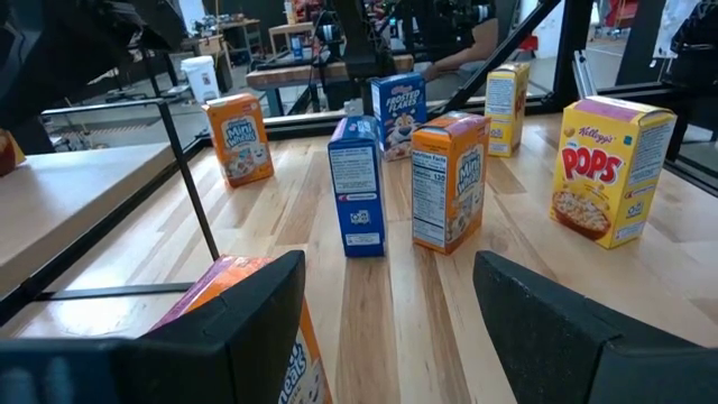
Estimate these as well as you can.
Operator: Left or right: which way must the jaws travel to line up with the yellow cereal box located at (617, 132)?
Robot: right
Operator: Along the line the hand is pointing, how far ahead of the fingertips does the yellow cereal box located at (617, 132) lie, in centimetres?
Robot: 20.7
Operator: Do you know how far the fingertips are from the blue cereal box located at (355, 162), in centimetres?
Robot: 21.8
